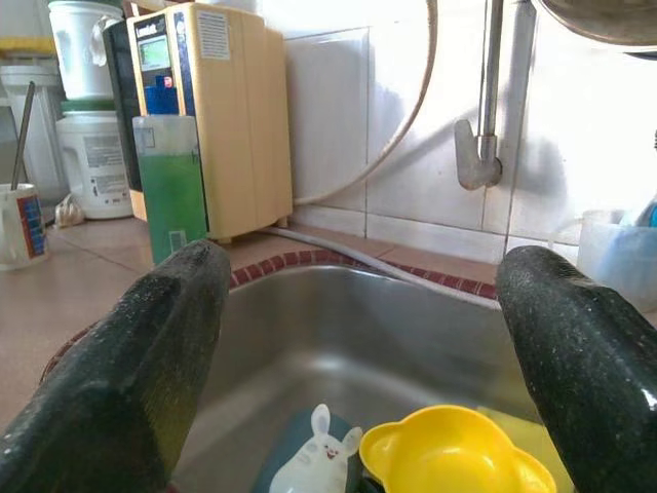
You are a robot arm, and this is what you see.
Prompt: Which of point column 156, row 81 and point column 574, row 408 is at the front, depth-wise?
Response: point column 574, row 408

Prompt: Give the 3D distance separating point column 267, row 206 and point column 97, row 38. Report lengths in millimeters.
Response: 380 millimeters

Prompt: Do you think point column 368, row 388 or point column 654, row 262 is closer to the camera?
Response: point column 654, row 262

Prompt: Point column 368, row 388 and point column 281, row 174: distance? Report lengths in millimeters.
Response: 314 millimeters

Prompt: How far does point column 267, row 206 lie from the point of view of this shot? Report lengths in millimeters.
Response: 579 millimeters

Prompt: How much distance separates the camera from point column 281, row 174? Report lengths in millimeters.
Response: 598 millimeters

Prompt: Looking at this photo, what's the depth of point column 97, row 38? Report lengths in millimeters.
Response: 630 millimeters

